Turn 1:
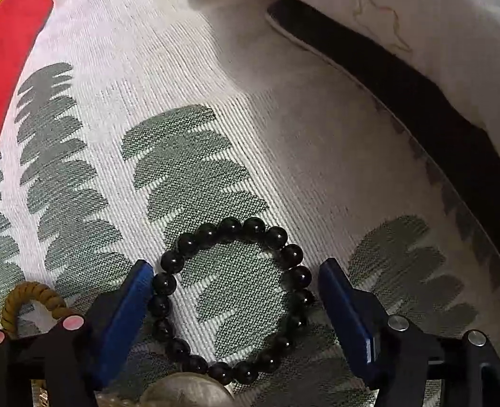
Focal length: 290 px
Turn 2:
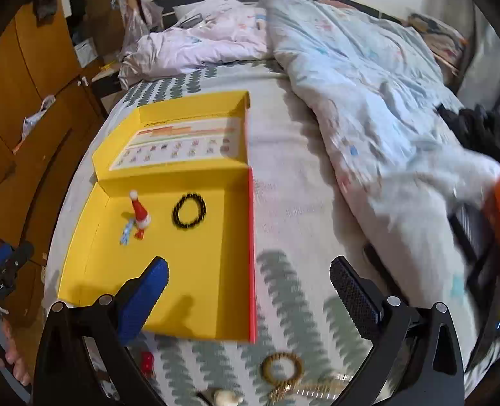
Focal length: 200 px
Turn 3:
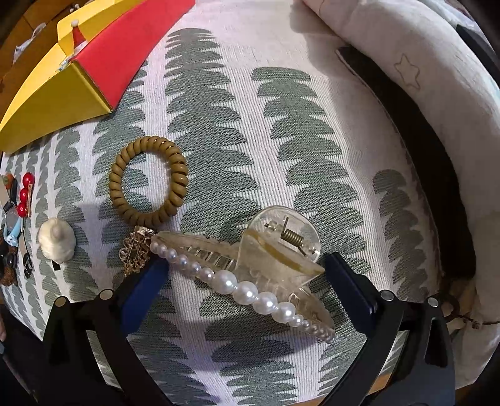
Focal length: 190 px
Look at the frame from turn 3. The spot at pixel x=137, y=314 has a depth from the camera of 65 mm.
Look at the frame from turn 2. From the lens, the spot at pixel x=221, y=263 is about 277 mm away.
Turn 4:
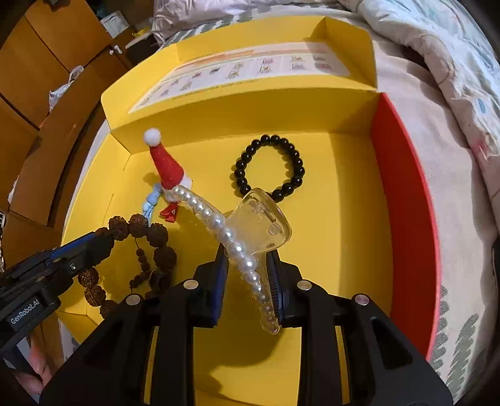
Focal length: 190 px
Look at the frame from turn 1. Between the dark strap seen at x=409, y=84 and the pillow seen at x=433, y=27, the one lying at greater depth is the dark strap.
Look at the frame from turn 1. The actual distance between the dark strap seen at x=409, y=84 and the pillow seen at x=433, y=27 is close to 68 mm.
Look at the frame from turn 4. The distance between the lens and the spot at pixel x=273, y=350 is 102 mm.
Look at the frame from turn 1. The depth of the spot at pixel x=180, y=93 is 142 mm.
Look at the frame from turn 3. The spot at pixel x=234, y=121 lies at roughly 115 mm from the camera.
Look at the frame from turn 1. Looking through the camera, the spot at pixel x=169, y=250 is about 116 mm away.
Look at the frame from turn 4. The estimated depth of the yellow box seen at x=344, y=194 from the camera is 139 mm.
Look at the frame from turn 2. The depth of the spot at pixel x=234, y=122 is 429 mm.
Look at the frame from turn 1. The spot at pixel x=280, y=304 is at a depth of 110 mm.
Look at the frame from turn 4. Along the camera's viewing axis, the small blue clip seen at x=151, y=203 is 177 mm out.
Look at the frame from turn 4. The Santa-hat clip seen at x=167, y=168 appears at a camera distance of 150 mm.
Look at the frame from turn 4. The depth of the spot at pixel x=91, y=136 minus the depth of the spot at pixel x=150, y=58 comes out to 489 mm.
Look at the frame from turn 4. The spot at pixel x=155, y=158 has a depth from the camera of 141 mm.
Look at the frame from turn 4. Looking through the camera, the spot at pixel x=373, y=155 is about 147 mm away.
